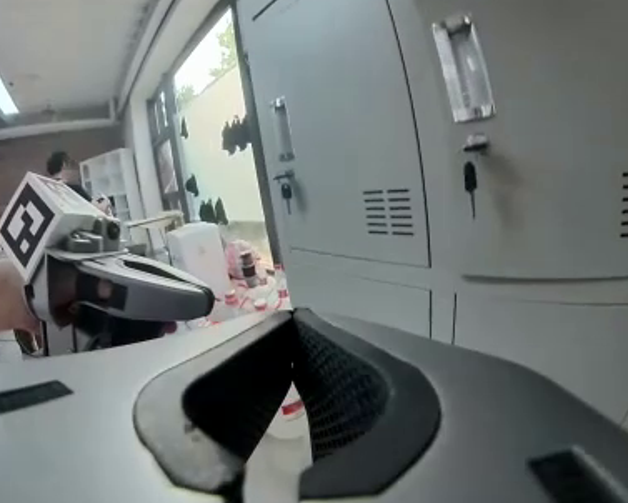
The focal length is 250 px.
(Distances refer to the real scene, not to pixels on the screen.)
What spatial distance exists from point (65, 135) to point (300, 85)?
438.5 cm

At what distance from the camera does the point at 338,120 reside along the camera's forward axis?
314 millimetres

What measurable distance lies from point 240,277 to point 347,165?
153.3cm

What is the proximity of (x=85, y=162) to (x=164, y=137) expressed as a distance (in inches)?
56.86

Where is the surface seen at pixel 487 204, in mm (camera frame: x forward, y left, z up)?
(235, -181, 41)

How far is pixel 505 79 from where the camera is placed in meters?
0.171

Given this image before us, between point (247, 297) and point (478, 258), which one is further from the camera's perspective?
point (247, 297)

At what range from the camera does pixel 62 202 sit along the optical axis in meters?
0.157

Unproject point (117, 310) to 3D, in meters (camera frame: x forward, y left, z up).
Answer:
(0.166, 0.148, -0.053)

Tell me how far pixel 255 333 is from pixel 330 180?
0.994 feet

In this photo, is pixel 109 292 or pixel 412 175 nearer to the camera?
pixel 109 292

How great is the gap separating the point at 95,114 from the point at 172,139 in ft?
5.581

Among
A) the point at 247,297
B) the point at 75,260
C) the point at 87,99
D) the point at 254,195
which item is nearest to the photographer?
the point at 75,260

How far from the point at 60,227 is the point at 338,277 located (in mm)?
370

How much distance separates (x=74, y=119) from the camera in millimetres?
2370

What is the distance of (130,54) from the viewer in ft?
5.810

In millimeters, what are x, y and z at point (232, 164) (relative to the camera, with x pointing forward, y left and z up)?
(1815, 640, 666)

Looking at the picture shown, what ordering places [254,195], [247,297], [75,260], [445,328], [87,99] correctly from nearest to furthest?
[75,260], [445,328], [247,297], [254,195], [87,99]

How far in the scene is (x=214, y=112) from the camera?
175.8cm

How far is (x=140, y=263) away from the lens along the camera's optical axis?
0.214 meters

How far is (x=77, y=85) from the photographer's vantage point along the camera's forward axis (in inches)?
76.50

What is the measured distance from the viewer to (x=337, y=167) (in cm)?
34.6

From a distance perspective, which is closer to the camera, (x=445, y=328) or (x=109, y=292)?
(x=109, y=292)
